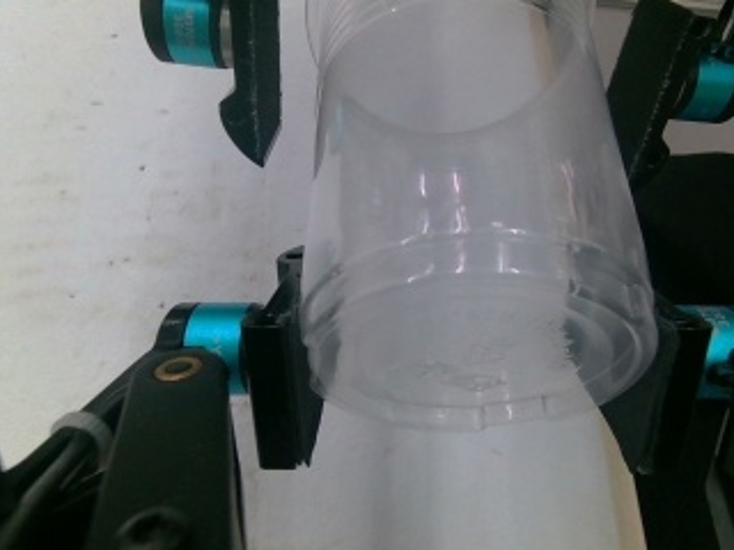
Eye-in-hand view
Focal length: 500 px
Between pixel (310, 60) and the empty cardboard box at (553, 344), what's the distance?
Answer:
The camera can't see the empty cardboard box from here.
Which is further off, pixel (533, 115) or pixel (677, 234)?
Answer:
From the camera's viewpoint, the farther of pixel (533, 115) and pixel (677, 234) is pixel (677, 234).
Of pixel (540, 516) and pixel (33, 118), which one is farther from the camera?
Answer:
Of pixel (33, 118) and pixel (540, 516), the one farther from the camera is pixel (33, 118).
